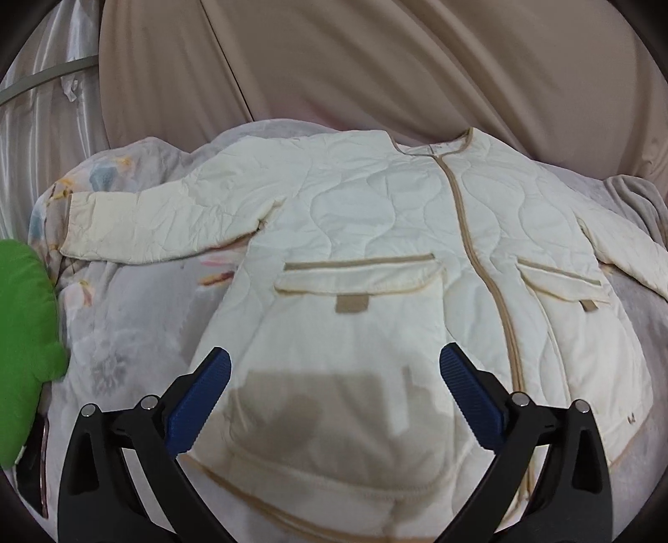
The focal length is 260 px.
So how far away from us is the grey floral blanket near [125, 334] in this picture? Reply in plain English. Looking through the camera, the grey floral blanket near [125, 334] is about 21.1cm away.
distance camera point [297, 307]
Reply in plain English. The photo places point [297, 307] at a depth of 20.4cm.
What's the distance to point [374, 449] from the camera position? Reply in plain English. The camera sees point [374, 449] at a depth of 12.1cm.
distance from point [525, 305] to the grey floral blanket near [125, 334]? Reply in plain English. Point [525, 305] and the grey floral blanket near [125, 334] are 40.8cm apart.
Does point [190, 417] appear closer to the camera than point [391, 106] in this picture? Yes
